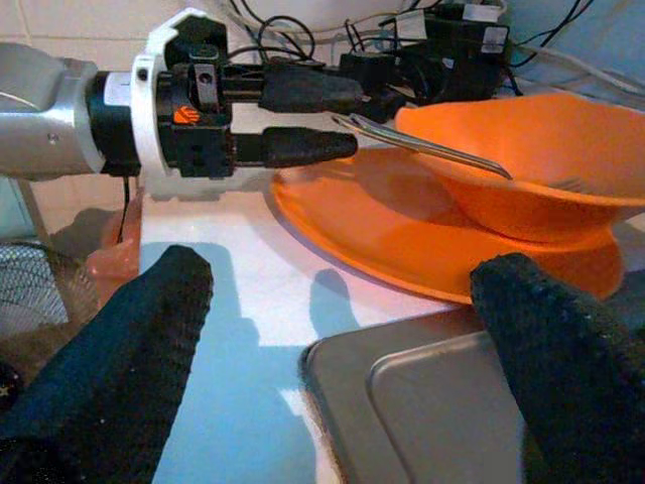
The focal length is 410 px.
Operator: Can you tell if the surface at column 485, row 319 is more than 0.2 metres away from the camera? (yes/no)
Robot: no
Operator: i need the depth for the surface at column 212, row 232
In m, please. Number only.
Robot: 0.267
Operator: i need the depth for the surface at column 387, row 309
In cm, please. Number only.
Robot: 20.9
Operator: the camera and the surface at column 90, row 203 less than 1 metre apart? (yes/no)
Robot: yes
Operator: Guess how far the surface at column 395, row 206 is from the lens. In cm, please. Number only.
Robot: 29.3
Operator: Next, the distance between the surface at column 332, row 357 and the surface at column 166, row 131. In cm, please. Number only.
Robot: 13.9
